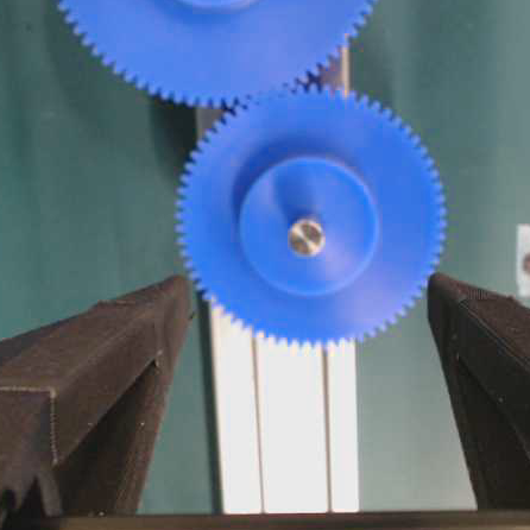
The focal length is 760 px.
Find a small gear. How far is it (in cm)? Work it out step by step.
Position in the image: (311, 202)
Edge pixels: (177, 217), (445, 217)
Apparent size = 445 - 177 = 268 px
Actual size ~ 9.7 cm
Depth = focal length * actual size / apparent size = 760 * 9.7 / 268 = 27.5 cm
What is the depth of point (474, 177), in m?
0.331
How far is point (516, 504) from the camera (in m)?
0.123
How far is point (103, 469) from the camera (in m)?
0.128
